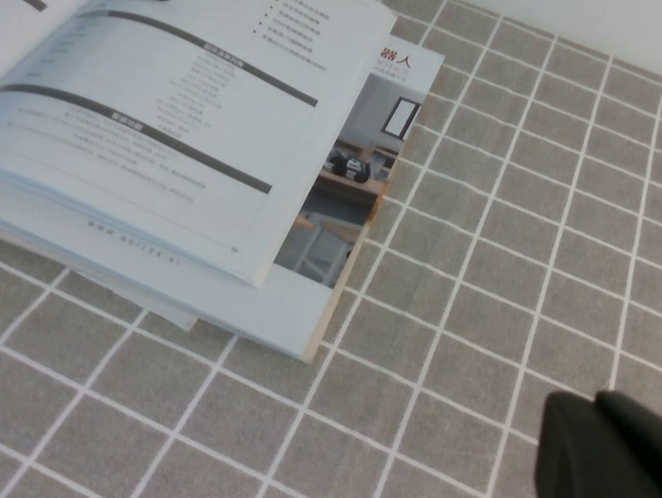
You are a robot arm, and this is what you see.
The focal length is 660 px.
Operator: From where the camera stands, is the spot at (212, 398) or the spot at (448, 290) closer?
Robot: spot at (212, 398)
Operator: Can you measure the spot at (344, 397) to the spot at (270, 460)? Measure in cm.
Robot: 5.0
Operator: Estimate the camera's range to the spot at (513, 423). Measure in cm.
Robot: 34.4
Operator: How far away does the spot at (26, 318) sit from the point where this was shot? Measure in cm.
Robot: 33.2
